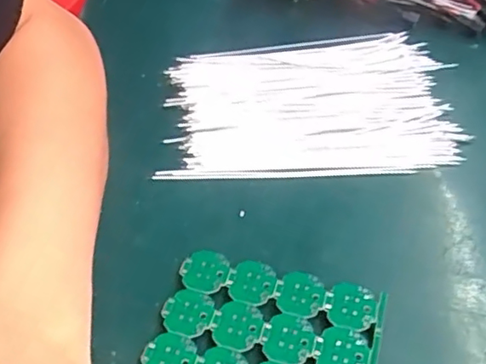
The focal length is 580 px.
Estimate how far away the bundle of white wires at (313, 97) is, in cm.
35.6
